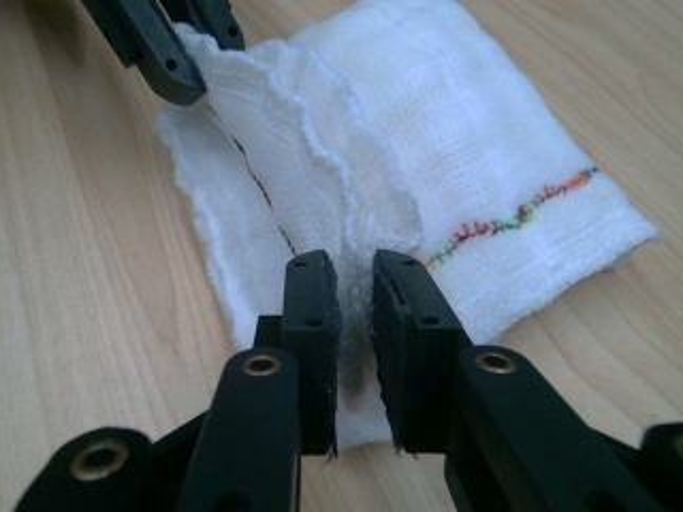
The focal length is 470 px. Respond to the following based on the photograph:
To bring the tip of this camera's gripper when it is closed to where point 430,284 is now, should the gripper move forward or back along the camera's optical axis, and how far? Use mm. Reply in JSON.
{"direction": "back", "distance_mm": 27}

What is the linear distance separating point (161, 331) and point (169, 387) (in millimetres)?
18

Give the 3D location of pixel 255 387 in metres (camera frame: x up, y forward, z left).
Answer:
(-0.017, 0.061, 0.012)

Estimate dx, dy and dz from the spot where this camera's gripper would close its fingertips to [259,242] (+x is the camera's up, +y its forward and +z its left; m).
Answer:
(0.011, 0.030, 0.027)

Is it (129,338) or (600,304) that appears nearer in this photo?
(129,338)

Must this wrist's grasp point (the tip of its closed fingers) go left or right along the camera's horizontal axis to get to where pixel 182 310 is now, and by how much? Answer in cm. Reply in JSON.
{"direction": "left", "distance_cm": 5.2}

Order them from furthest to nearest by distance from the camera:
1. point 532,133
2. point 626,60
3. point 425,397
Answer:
point 626,60 > point 532,133 > point 425,397

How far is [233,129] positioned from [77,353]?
0.265 ft

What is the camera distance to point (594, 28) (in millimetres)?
239

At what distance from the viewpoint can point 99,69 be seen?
0.643 ft

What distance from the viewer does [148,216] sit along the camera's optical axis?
160 mm

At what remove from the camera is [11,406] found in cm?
12.4

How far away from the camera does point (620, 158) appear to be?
0.19m

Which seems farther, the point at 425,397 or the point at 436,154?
the point at 436,154

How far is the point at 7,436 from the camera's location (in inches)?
4.72

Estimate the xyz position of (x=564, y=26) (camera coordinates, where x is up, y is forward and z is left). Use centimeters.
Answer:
(11.5, 23.8, -11.1)

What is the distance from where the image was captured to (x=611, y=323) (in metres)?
0.15

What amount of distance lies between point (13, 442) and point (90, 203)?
0.264 feet

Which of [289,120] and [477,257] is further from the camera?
[477,257]

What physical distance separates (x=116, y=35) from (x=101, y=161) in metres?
0.05

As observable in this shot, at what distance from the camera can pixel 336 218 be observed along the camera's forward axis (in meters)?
0.10

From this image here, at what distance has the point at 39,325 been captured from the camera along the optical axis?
136 mm

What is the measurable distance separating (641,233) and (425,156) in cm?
7.0

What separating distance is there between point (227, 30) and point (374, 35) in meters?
0.06

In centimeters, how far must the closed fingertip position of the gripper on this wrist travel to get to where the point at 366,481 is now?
5.6

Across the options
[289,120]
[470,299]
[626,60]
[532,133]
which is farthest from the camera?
[626,60]

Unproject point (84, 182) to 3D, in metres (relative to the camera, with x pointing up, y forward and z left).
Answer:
(0.027, 0.165, 0.095)
